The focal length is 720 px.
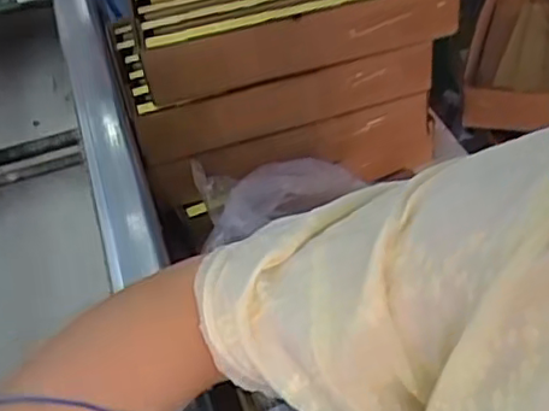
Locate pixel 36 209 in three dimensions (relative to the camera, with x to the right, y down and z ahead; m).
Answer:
(-0.273, 0.005, 0.835)

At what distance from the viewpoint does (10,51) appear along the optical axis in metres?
1.187

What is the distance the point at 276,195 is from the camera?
76.7 centimetres

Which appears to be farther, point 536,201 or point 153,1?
point 153,1

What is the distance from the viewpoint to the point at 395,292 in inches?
12.72

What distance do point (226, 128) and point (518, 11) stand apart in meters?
0.737

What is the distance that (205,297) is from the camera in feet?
1.329

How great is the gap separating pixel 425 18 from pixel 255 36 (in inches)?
7.88

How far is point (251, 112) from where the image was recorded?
844 millimetres

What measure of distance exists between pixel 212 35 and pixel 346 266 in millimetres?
490

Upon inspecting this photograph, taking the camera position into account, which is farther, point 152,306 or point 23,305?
point 23,305

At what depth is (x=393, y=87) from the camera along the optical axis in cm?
88.0

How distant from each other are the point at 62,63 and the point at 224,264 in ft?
3.047

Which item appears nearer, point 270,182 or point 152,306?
point 152,306

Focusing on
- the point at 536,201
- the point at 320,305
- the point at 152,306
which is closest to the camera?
the point at 536,201

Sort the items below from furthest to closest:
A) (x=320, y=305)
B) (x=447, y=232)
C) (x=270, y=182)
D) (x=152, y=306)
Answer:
(x=270, y=182)
(x=152, y=306)
(x=320, y=305)
(x=447, y=232)

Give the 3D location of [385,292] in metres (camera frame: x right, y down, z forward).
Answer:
(0.051, 0.039, 0.326)

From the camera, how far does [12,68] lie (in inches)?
47.88

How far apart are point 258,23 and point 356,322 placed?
553 millimetres

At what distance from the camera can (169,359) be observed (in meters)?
0.426

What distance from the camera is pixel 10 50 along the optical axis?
46.65 inches

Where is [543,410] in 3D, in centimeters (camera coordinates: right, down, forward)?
(10.2, 7.8, 26.8)

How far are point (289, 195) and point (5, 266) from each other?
1.083ft
